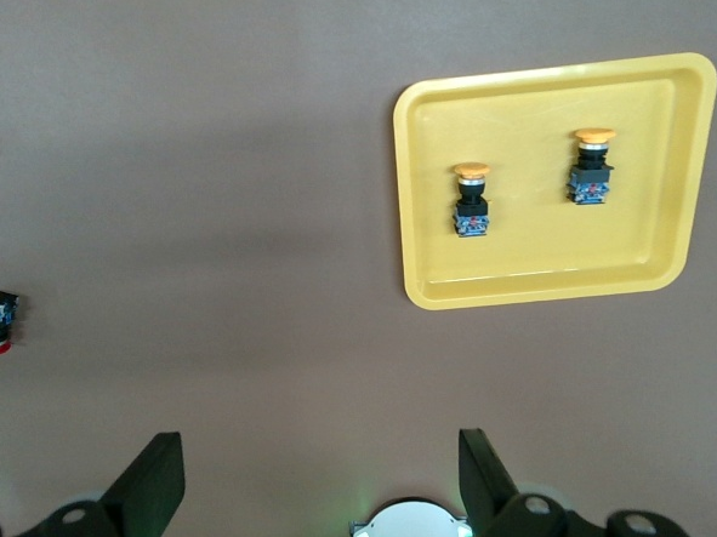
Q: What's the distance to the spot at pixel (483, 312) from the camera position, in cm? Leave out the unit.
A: 60.8
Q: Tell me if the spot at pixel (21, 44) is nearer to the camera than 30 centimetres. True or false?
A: False
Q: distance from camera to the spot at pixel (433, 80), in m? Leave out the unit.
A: 0.484
